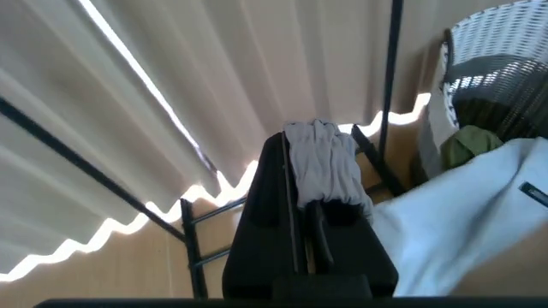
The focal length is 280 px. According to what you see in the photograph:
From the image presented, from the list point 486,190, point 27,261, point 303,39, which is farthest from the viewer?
point 27,261

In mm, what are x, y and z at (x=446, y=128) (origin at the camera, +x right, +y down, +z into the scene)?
(373, -55, 593)

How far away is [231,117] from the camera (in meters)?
0.89

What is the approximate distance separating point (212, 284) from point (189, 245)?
156 millimetres

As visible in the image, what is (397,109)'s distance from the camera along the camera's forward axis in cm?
108.9

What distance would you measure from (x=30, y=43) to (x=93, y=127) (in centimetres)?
23.4

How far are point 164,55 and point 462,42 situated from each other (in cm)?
76.6

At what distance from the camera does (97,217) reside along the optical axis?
106.7 cm

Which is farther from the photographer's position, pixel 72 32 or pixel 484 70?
pixel 484 70

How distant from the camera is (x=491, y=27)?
2.396ft

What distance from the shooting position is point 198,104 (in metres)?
0.81

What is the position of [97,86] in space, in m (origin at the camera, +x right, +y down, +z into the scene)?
(-0.445, -0.173, 0.708)

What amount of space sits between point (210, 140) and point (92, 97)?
13.62 inches

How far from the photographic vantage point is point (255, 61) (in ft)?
2.52

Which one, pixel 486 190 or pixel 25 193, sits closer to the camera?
pixel 486 190

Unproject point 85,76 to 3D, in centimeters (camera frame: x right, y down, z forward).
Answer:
(-45.6, -19.1, 67.9)

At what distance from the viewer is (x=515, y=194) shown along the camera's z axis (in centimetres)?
46.8

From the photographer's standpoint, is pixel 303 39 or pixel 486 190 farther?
pixel 303 39

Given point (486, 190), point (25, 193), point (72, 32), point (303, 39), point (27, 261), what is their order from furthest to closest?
point (27, 261), point (25, 193), point (303, 39), point (72, 32), point (486, 190)

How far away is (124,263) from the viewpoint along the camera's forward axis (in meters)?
1.06

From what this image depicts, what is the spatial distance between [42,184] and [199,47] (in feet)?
2.19

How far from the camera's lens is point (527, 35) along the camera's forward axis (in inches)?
29.33

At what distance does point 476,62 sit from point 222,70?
72.9cm
